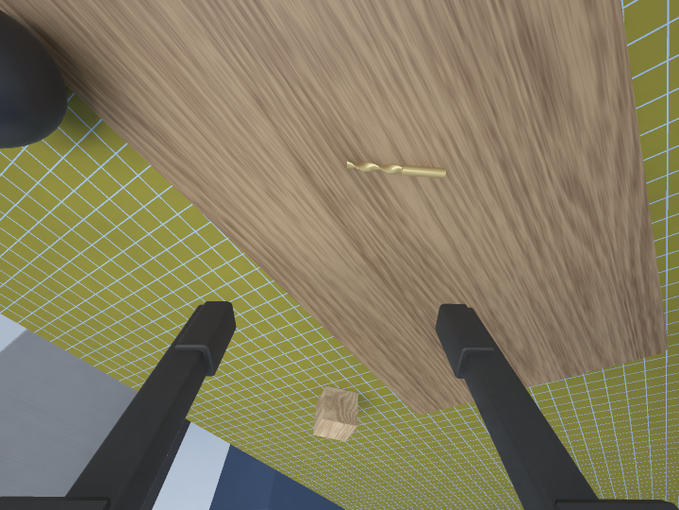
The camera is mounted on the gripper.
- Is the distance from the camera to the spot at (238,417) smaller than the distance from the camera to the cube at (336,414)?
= no
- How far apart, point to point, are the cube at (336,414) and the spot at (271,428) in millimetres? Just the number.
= 158
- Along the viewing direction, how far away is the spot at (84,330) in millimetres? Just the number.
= 316
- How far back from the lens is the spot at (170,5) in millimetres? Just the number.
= 148
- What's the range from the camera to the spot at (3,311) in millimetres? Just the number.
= 306
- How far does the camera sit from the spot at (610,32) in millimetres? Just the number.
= 144
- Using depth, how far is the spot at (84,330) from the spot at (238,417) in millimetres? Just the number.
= 222
